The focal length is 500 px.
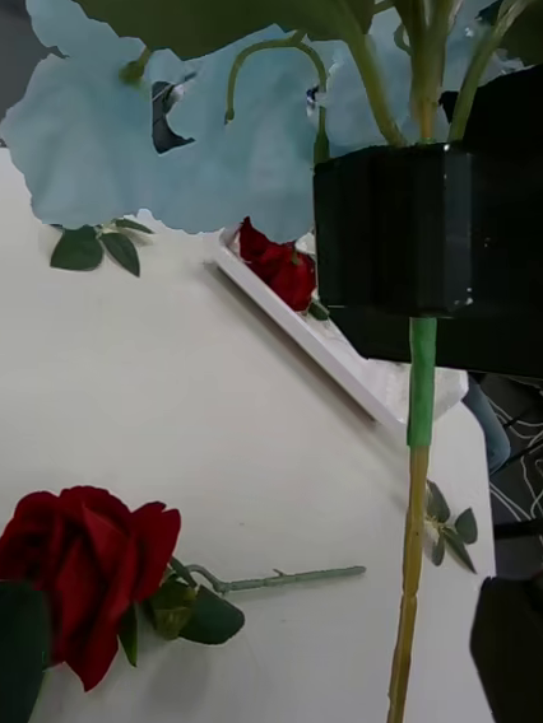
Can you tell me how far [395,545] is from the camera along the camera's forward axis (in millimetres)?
507

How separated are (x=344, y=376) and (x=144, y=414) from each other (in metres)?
0.291

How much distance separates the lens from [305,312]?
71.9 cm

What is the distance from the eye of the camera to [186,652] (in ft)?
0.959

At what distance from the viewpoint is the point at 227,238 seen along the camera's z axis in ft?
2.029

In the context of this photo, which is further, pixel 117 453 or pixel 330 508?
pixel 330 508

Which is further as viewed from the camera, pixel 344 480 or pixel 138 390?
pixel 344 480

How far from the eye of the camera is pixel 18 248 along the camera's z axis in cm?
41.7

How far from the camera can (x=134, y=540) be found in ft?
0.785

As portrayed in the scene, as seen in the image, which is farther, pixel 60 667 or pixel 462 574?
pixel 462 574

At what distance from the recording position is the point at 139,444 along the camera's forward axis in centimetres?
36.9

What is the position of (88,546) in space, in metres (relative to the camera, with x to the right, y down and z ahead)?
(-0.082, 0.084, 0.225)

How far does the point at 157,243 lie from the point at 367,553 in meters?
0.405

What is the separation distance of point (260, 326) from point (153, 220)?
0.189 metres

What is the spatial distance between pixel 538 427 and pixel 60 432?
4.351 metres

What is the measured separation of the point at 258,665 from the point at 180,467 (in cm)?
14.1

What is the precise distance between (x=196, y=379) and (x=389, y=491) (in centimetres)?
26.0

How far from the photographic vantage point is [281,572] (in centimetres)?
38.0

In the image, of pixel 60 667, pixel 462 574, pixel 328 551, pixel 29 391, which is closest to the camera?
pixel 60 667

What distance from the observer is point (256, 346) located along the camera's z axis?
581 mm

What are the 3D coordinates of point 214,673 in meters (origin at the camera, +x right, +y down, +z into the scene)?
(-0.033, 0.183, 0.295)

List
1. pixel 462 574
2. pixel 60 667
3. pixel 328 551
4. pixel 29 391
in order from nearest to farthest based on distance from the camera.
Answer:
pixel 60 667 < pixel 29 391 < pixel 328 551 < pixel 462 574

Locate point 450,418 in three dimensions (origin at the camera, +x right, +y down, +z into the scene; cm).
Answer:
(31.1, 9.8, 87.6)
